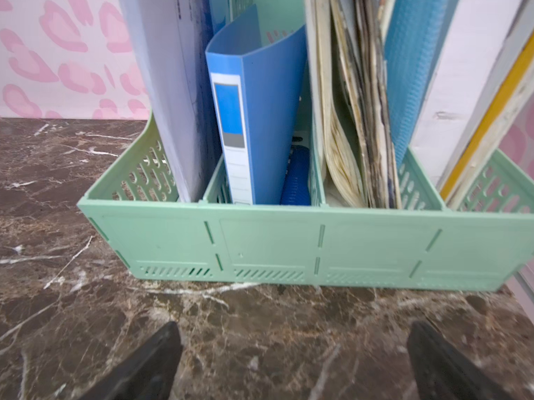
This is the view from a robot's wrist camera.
For alignment with the blue rectangle at pixel <225, 90>, how should the TCP move sideways and vertically in the tool frame (centimeters)?
=> 3.8 left and 8.1 up
From the tips of the fingers, how far forward along the approach axis is the blue rectangle at pixel <225, 90> (centimeters)? Digits only.
=> 7.4
